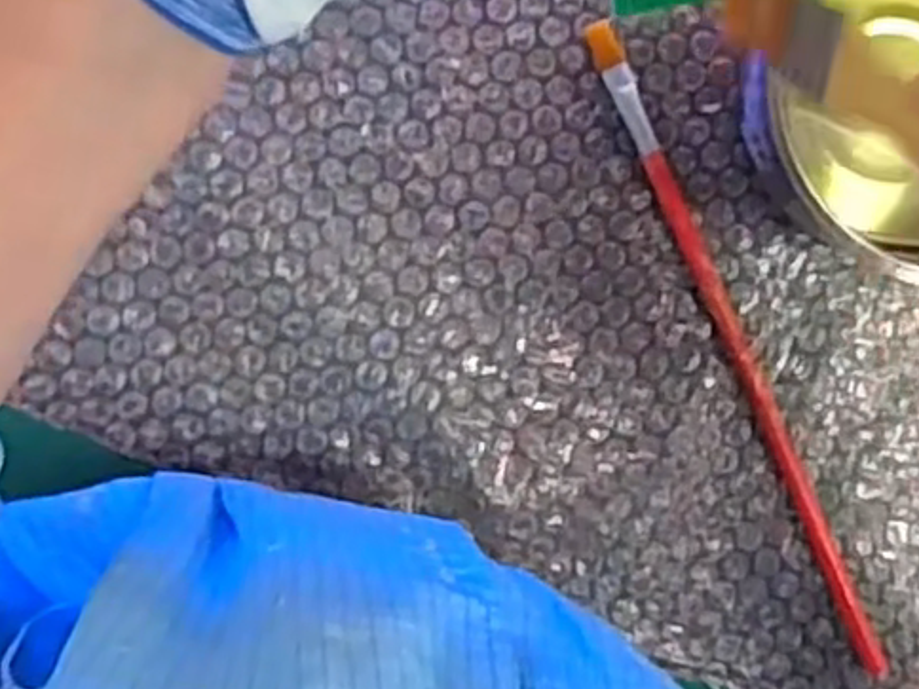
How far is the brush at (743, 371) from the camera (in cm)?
40.5
